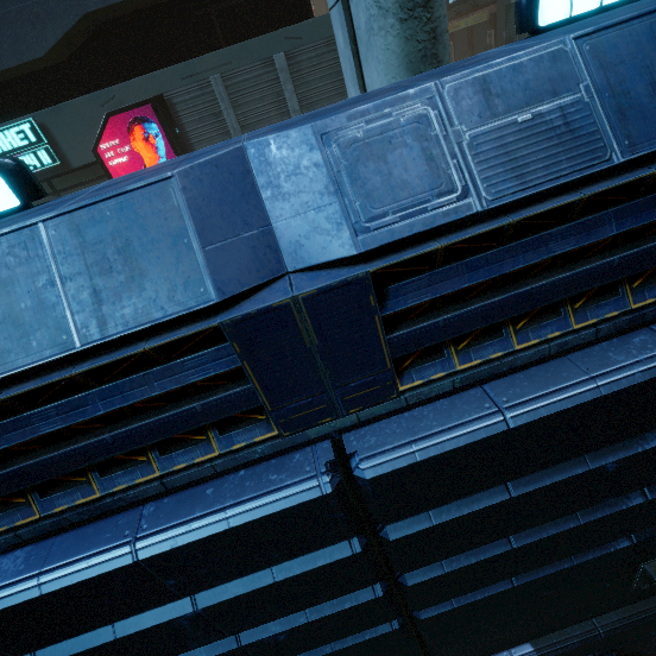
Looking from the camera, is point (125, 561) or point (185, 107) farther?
point (185, 107)

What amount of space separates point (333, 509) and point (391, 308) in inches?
64.7

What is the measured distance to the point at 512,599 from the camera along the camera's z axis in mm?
4488

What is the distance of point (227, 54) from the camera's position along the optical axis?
35.5ft

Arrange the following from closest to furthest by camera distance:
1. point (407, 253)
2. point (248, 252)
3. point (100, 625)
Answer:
point (407, 253) → point (248, 252) → point (100, 625)

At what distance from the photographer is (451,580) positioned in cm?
393

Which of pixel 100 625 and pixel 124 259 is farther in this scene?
pixel 100 625

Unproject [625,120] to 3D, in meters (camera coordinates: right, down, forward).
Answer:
(1.97, -1.36, 2.50)

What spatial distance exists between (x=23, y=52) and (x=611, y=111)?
44.3ft

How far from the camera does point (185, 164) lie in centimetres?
269

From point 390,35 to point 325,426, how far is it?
12.5 ft

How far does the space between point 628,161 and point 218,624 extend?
5.04 m

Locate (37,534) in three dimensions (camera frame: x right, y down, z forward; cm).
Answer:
(-237, 169, 312)

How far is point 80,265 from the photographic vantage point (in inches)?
100

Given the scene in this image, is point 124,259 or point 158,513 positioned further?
point 158,513

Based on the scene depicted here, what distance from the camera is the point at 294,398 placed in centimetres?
288

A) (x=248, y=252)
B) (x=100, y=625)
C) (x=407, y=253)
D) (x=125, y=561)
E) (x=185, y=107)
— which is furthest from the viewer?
(x=185, y=107)

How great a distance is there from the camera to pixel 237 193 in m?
2.73

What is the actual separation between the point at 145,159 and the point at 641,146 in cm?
1255

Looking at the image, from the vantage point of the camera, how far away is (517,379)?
3.08 metres

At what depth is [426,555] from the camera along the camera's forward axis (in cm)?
357

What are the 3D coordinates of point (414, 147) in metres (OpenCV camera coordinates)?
(0.57, -1.18, 2.53)

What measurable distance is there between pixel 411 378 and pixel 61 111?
12.9 meters
